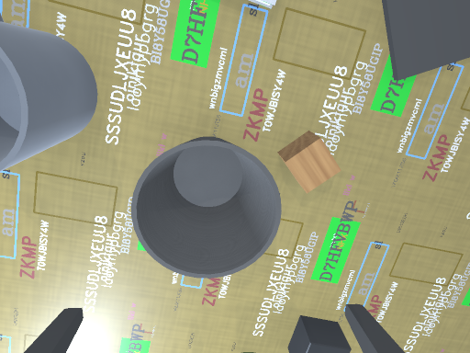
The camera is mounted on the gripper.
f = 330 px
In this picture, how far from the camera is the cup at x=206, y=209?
0.275 m

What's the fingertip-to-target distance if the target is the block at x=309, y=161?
0.158 m

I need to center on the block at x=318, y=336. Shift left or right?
right

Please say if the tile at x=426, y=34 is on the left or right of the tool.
right

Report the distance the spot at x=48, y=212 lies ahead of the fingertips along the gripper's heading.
0.170 m

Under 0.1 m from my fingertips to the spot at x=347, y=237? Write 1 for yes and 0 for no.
0

